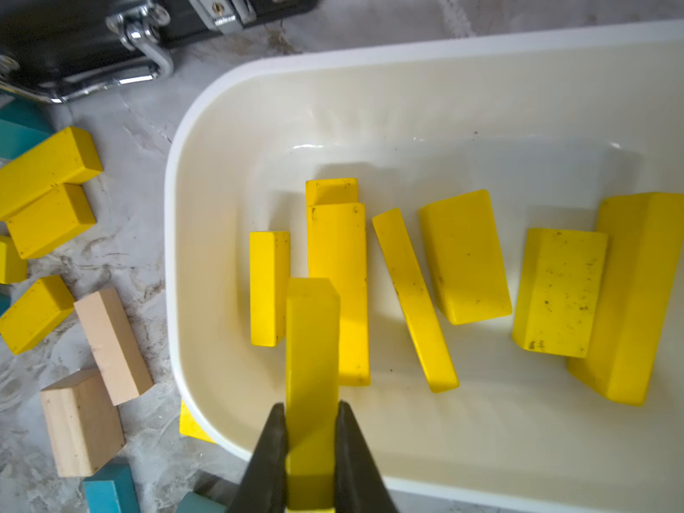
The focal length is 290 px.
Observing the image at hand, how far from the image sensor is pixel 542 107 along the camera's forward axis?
0.14 m

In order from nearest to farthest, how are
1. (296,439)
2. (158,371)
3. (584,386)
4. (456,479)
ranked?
1. (296,439)
2. (456,479)
3. (584,386)
4. (158,371)

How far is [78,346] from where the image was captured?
201mm

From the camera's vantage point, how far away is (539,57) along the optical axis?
108 millimetres

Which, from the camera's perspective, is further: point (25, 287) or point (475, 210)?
point (25, 287)

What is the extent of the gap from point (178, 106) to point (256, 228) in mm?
92

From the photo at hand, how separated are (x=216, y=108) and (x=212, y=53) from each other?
0.09m

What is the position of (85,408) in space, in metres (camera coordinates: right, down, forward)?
(-0.175, 0.096, 0.178)

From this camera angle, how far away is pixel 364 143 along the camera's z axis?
0.552 feet

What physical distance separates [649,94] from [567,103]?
0.02 m

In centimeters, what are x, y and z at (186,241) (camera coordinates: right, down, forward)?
(-7.2, -0.6, 12.5)

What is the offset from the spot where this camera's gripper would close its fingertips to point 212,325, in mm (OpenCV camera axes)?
(-58, -17, 49)

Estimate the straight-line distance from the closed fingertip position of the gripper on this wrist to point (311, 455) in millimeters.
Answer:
17

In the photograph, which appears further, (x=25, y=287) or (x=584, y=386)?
(x=25, y=287)

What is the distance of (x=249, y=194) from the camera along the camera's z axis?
0.569ft

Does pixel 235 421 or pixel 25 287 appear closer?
pixel 235 421

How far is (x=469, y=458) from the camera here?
0.442 ft

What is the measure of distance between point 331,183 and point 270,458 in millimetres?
124

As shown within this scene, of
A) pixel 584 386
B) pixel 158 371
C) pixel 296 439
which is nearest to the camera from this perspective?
pixel 296 439

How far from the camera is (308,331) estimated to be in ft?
0.25

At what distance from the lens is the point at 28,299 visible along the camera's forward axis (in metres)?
0.18

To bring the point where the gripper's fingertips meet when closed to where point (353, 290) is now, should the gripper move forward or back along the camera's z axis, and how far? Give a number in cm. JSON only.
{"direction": "forward", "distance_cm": 5.2}

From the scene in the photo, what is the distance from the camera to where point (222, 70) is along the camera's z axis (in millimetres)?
174

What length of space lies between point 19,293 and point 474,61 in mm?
330

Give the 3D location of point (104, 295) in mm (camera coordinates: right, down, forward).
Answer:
(-166, 25, 183)

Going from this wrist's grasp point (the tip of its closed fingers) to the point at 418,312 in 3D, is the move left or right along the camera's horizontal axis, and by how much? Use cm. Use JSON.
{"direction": "right", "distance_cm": 4.7}

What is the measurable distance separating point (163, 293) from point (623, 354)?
0.842 ft
